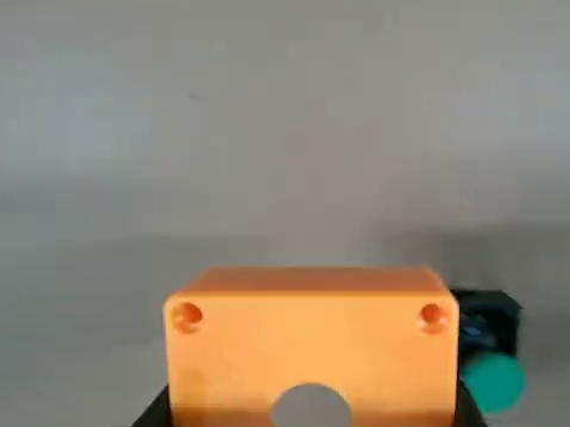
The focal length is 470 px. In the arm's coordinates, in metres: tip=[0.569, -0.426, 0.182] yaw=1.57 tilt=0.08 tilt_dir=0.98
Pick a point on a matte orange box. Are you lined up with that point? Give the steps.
Matte orange box: at (314, 359)
Where the gripper would land: (321, 390)
Error right in the picture: about -0.002 m
Error up in the picture: about 0.026 m
Picture right, in the arm's axes = (cos(yaw), sin(yaw)) = (cos(1.57), sin(1.57)) = (0.001, 1.000)
Picture up, in the arm's axes = (-sin(yaw), cos(yaw)) = (-1.000, 0.001)
Move = error right * picture right + error up * picture up = -0.002 * (0.001, 1.000) + 0.026 * (-1.000, 0.001) = (-0.026, -0.002) m
New position = tip + move = (0.569, -0.426) + (-0.026, -0.002) = (0.543, -0.428) m
Distance to move = sqrt((-0.026)^2 + (-0.002)^2) = 0.026 m
Lined up (within 0.02 m)? 0.026 >= 0.02, so no
